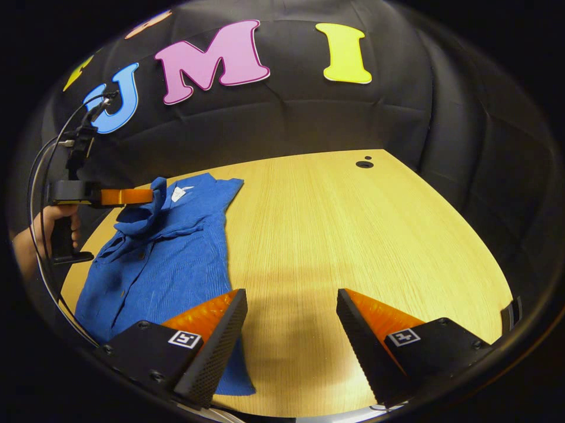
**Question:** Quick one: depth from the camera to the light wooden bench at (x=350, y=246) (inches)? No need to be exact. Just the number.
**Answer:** 11

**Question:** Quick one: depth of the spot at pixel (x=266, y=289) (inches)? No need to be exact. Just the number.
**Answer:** 10

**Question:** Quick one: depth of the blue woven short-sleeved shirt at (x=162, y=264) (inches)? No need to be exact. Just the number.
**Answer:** 12

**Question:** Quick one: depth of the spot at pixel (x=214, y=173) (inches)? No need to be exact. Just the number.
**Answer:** 25

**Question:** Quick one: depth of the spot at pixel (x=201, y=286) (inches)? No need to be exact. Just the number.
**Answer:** 10

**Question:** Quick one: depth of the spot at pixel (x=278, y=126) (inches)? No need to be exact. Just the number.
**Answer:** 22

